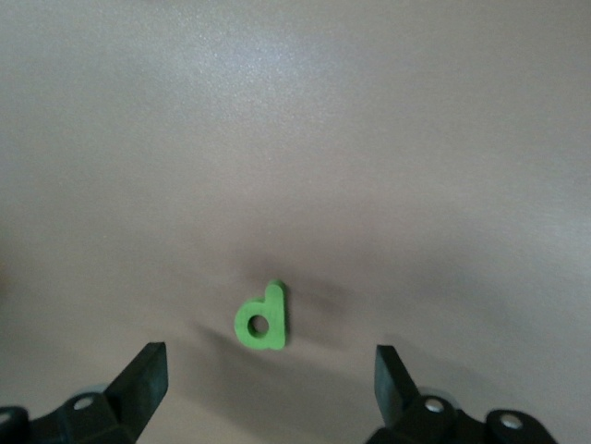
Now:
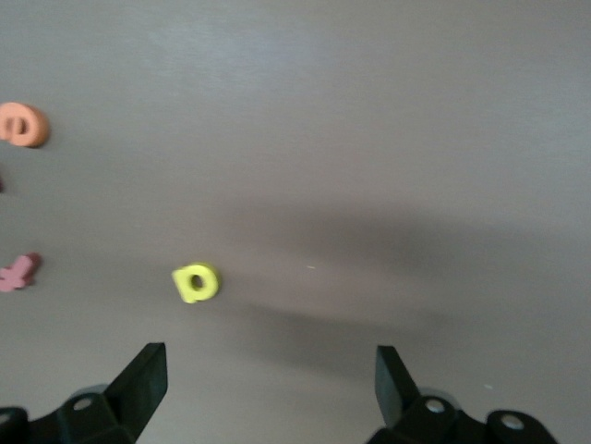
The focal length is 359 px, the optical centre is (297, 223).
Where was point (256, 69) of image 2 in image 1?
[233, 298]
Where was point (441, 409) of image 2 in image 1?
on the gripper
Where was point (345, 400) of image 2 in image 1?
out of view
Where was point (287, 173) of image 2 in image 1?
[242, 414]
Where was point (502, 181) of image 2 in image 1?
out of view
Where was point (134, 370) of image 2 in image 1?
on the gripper
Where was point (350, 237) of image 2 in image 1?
out of view
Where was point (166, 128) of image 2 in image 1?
[118, 326]
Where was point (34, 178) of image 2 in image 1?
out of view
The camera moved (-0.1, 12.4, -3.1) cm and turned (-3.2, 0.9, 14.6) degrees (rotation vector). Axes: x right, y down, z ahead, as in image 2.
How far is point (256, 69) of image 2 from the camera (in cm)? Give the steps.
Same point in image 1: (233, 298)
Lens distortion: small
Without the rotation = (233, 298) rotated by (3.2, -0.9, -14.6) degrees = (246, 292)
Parallax in y = 292 - 69 = 223 px
Pixels from centre = 292 - 223 = 69 px
Depth = (focal length × move down - pixels from centre × move ahead) / parallax = (359 × 12.4 - 69 × (-3.1)) / 223 = (4451.6 - (-213.9)) / 223 = 4665.5 / 223 = 20.9 cm
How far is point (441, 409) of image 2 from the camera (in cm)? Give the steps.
Same point in image 1: it moves with the camera, so can't triangulate
Depth ≈ 10.2 cm
